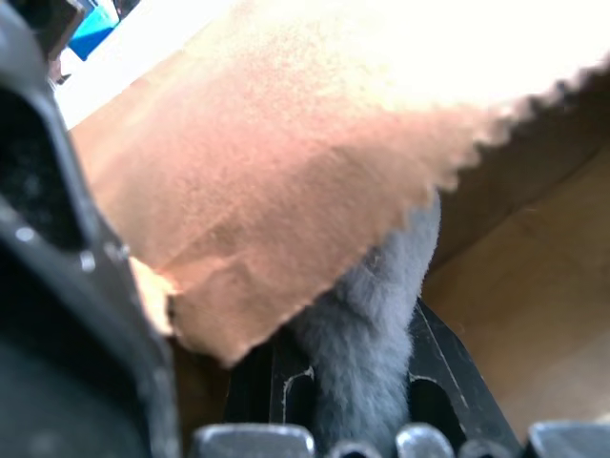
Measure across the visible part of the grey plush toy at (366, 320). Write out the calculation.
Actual size ≈ 1.8 cm
Endpoints: (304, 310), (408, 327)
Size in the image = √((408 − 304)² + (327 − 310)²) = 105 px
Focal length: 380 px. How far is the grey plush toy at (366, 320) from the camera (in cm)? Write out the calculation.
Distance = focal length × actual size / size in the image = 380 × 1.8 / 105 = 6.5 cm
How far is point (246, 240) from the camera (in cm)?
6.1
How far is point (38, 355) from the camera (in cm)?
4.8
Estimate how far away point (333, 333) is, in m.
0.061
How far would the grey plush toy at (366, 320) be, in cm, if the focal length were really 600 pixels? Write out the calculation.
Distance = focal length × actual size / size in the image = 600 × 1.8 / 105 = 10.3 cm
